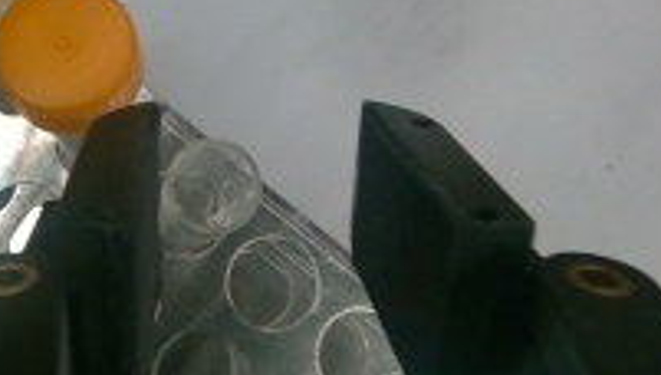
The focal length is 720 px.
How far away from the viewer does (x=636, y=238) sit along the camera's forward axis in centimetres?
25.3

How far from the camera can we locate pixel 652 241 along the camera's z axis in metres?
0.254

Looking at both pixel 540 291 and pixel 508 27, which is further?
pixel 508 27

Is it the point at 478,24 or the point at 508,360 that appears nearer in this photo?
the point at 508,360

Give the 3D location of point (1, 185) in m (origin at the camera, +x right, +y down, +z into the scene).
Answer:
(-0.068, 0.000, 0.140)

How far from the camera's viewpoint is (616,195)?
0.254 metres

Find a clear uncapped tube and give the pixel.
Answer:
(205, 195)

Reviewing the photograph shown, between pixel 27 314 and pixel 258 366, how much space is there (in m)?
0.088

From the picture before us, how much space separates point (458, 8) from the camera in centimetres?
25.2

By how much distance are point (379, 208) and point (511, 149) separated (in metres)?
0.158

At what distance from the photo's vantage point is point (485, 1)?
0.255 metres

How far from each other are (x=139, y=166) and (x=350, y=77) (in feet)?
0.540

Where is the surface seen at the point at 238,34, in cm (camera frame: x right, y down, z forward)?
(-3.1, -5.1, 23.3)

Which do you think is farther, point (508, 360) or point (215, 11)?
point (215, 11)

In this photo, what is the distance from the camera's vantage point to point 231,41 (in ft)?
0.761

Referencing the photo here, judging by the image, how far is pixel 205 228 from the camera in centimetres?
14.5

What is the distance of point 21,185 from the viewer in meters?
0.140
